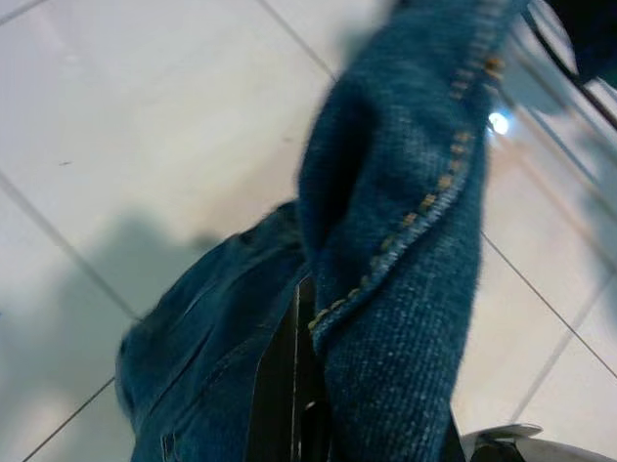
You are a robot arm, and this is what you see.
Input: Okay, the surface at (595, 132) versus the surface at (278, 365): which one's closer to the camera? Reply in plain English.
Output: Between the surface at (595, 132) and the surface at (278, 365), the lens is nearest to the surface at (278, 365).
Input: What's the range from the camera to the surface at (387, 160)? Reply in plain English.
Output: The surface at (387, 160) has a depth from the camera of 66 millimetres.
Input: how far between the surface at (278, 365) and the surface at (335, 334)
Reply in plain English.
Output: The distance of the surface at (278, 365) from the surface at (335, 334) is about 12 millimetres.
Input: How far is it from the surface at (459, 139) over to the surface at (292, 449)? Reply in plain English.
Output: The surface at (292, 449) lies at a distance from the surface at (459, 139) of about 57 millimetres.
Input: What's the distance to the surface at (358, 335) from the camera position? Reply in plain English.
Output: The z-distance from the camera to the surface at (358, 335) is 65 millimetres.
Input: In this image, is the surface at (292, 449) over 30 millimetres away from the camera? True or false?
Output: True.
Input: Guess how far the surface at (335, 334) is from the lens. Reply in plain English.
Output: The z-distance from the camera to the surface at (335, 334) is 68 millimetres.
Input: I need the actual distance from the surface at (387, 160) to the surface at (358, 335), not the on-screen one. Reply in plain English.
Output: The segment joining the surface at (387, 160) and the surface at (358, 335) has a length of 29 millimetres.
